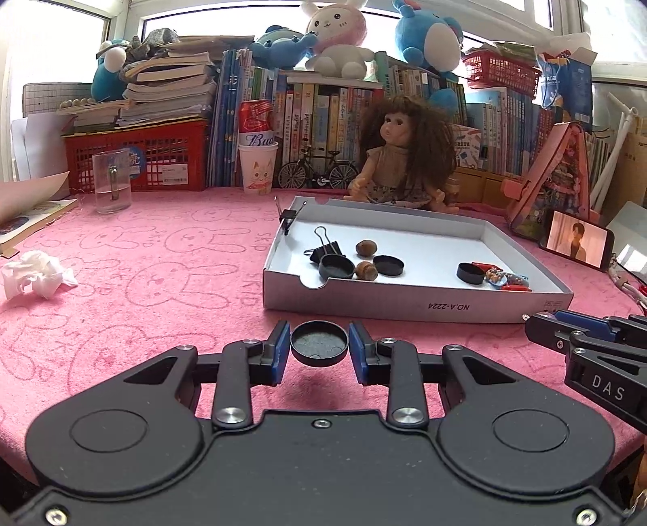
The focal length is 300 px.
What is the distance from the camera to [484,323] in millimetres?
236

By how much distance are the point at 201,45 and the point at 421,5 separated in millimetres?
591

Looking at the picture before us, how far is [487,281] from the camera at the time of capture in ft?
1.020

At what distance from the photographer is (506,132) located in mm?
610

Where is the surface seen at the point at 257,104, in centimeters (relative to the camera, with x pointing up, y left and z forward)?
(27.3, 11.6, 48.9)

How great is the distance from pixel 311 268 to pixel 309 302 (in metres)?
0.072

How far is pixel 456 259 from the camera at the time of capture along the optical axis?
35.8cm

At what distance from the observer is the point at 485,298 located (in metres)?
0.223

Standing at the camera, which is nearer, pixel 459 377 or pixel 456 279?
pixel 459 377

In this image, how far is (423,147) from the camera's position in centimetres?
49.9

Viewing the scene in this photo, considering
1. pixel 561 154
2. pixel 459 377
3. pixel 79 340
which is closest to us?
pixel 459 377

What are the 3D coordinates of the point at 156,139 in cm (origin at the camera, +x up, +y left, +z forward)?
(24.3, 34.6, 53.1)

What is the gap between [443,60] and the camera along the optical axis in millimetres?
584

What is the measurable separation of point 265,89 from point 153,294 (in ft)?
1.649

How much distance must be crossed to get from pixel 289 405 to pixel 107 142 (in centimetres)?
67.3

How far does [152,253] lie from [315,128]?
45.4 centimetres

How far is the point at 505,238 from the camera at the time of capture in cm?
37.0

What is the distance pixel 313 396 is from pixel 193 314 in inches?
4.56

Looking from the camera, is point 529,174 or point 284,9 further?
point 284,9

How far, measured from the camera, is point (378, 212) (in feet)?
1.410

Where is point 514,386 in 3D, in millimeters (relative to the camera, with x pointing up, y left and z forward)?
(-35, -51, 62)

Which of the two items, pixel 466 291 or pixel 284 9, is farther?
pixel 284 9

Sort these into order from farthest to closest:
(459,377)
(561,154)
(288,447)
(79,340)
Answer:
(561,154), (79,340), (459,377), (288,447)
